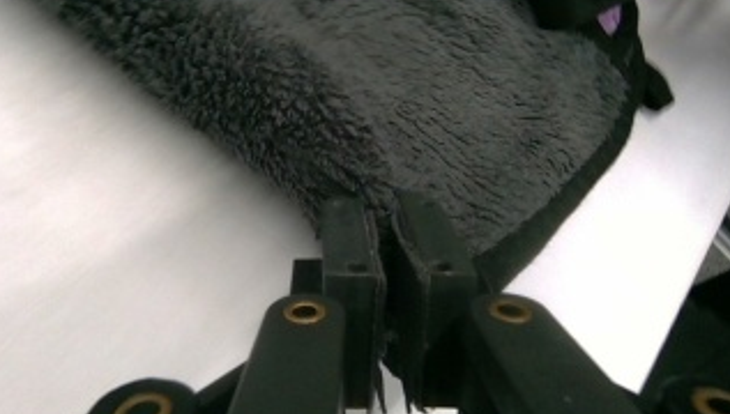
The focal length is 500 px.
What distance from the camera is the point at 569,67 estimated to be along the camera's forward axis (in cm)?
16.9

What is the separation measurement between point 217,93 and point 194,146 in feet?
0.07

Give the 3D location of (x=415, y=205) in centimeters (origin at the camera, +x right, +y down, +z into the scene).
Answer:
(0.9, 0.0, 9.6)

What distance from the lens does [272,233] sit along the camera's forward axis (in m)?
0.12

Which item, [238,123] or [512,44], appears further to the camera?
[512,44]

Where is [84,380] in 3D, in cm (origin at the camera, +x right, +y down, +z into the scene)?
(-5.8, 3.6, 9.9)

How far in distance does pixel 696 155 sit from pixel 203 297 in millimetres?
194

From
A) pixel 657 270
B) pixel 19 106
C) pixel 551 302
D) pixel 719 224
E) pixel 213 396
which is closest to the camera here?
pixel 213 396

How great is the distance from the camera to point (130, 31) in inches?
4.79

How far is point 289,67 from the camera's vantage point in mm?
109

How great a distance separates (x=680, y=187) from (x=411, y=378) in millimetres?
161

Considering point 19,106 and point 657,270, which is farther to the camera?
point 657,270

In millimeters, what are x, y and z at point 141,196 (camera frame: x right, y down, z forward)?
(-54, -3, 117)

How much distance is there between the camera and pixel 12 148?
4.30 inches

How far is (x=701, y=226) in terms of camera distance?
189 mm

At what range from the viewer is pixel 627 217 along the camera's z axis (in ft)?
0.58

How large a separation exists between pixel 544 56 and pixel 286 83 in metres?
0.10

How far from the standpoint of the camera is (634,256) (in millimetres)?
171

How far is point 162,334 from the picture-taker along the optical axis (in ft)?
0.35

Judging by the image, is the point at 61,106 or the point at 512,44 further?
the point at 512,44

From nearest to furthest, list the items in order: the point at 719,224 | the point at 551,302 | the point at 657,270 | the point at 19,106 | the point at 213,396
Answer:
the point at 213,396 < the point at 19,106 < the point at 551,302 < the point at 657,270 < the point at 719,224

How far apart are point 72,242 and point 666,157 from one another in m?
0.20

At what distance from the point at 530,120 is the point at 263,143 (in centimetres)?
8.5
